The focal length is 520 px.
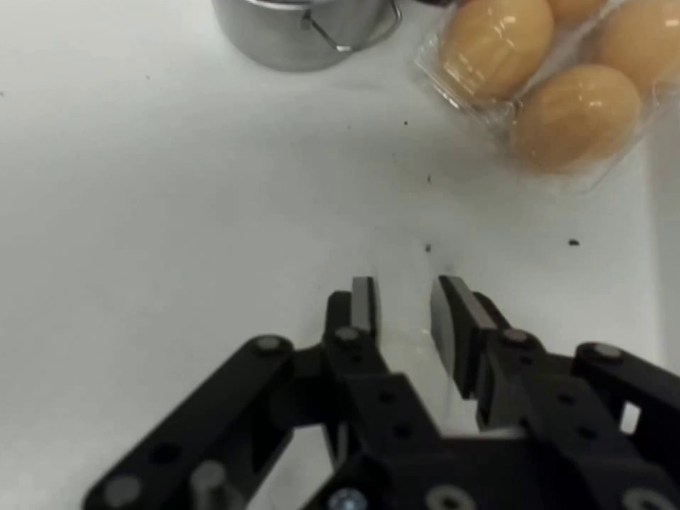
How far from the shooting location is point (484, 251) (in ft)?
0.908

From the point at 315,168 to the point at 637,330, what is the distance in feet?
0.618

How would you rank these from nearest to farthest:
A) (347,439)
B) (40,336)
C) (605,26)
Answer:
(347,439) → (605,26) → (40,336)

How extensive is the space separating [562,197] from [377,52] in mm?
124

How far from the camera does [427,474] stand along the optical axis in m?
0.076

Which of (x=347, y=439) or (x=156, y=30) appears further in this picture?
(x=156, y=30)

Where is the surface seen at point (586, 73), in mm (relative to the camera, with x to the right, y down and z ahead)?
(98, -73, 215)

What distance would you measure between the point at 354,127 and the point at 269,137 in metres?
0.045

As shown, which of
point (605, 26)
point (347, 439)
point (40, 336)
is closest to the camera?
point (347, 439)

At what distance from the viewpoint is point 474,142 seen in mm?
280

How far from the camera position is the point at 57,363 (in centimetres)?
25.5

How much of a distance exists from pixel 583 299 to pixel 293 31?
0.199 m

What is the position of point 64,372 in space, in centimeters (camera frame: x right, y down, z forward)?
(-14.0, 6.0, 25.5)

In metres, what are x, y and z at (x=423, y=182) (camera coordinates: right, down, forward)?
(0.043, -0.038, 0.276)

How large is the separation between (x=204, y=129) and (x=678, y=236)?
0.249 metres

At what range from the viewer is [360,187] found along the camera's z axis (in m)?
0.273

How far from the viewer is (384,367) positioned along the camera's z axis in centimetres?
11.5

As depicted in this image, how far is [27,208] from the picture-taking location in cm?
25.8

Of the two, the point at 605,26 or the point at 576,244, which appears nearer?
the point at 605,26

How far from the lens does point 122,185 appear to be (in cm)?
26.3

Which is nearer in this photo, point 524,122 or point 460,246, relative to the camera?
point 524,122

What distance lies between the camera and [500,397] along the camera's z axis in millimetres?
127

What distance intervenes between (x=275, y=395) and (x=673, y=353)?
0.829 feet
